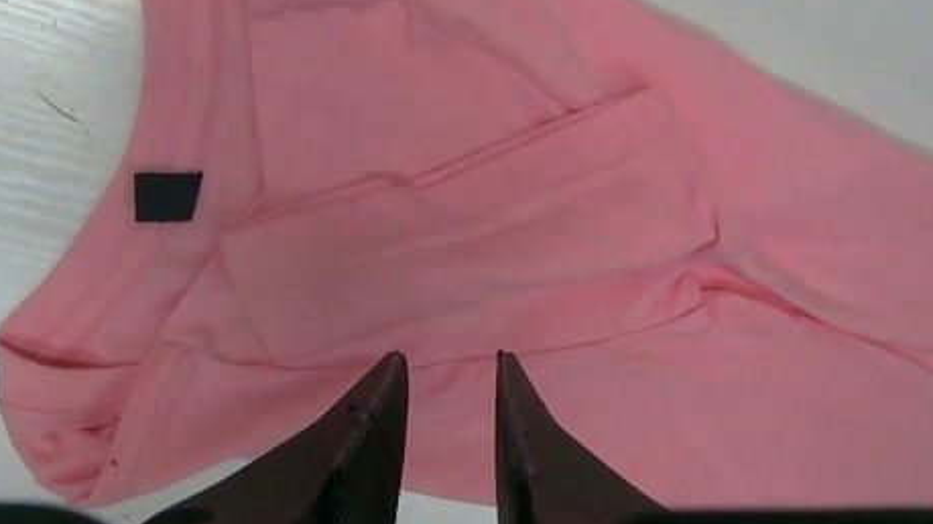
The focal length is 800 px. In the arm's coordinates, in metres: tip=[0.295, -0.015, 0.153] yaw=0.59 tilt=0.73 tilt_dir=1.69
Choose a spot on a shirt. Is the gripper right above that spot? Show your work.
Shirt: pixel (501, 228)
Spot straight below the gripper: (312, 232)
Error right in the image: about 0.070 m
Error up in the image: about -0.003 m
Image right, in the arm's axes = (cos(yaw), sin(yaw)) = (cos(0.59), sin(0.59)) = (0.831, 0.556)
Image up, in the arm's axes = (-sin(yaw), cos(yaw)) = (-0.556, 0.831)
Move = error right * image right + error up * image up = 0.070 * (0.831, 0.556) + (-0.003) * (-0.556, 0.831) = (0.060, 0.036) m
Goal = tip + move = (0.295, -0.015) + (0.060, 0.036) = (0.355, 0.021) m
Length of the move = sqrt(0.060^2 + 0.036^2) = 0.070 m
Lined up (within 0.02 m)? 0.070 >= 0.02, so no
